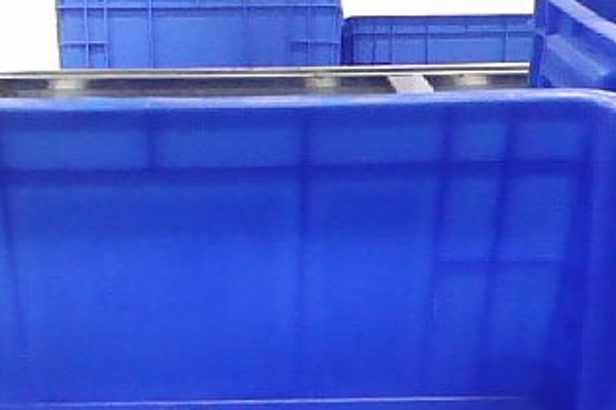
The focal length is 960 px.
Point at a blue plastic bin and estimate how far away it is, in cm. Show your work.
Location: (112, 26)
Opposite edges: (60, 28), (340, 25)
Span in the image = √((340 - 60)² + (28 - 25)²) = 280 px
Physical span ≈ 36.5 cm
Distance = focal length · physical span / span in the image = 960 · 36.5 / 280 = 125.1 cm
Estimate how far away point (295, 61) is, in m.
1.27
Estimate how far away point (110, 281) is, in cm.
44.9
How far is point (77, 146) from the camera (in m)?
0.42
